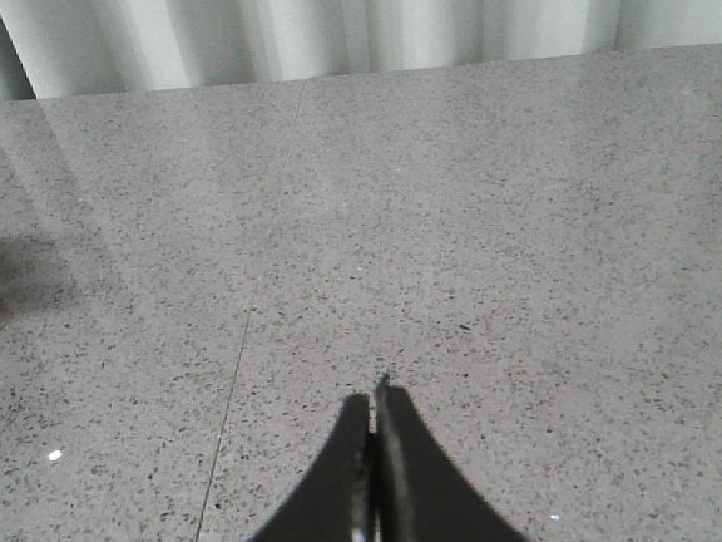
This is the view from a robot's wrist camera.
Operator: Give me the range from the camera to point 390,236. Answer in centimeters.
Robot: 41.1 cm
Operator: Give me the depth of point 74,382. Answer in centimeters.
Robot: 33.7 cm
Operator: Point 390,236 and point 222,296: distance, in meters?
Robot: 0.116 m
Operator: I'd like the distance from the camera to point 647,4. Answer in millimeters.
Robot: 602 mm
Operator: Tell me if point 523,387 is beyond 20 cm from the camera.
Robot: Yes
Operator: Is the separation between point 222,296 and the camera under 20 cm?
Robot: No
